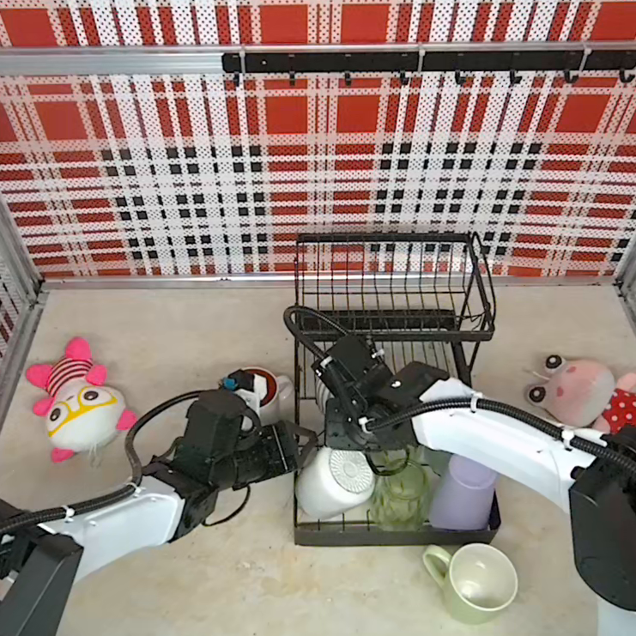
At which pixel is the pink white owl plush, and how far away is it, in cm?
(84, 414), 95.5 cm
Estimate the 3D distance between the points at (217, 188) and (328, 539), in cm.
63.4
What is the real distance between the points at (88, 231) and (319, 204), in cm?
44.1
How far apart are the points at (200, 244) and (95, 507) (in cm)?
77.3
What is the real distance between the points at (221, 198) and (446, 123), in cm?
41.3
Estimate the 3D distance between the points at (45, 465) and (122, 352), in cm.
24.0
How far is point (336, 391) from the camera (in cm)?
72.4
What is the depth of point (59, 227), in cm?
118.2
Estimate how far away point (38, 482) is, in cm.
96.7
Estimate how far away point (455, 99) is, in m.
0.990
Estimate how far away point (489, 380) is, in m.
1.085
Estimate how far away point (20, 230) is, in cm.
117.7
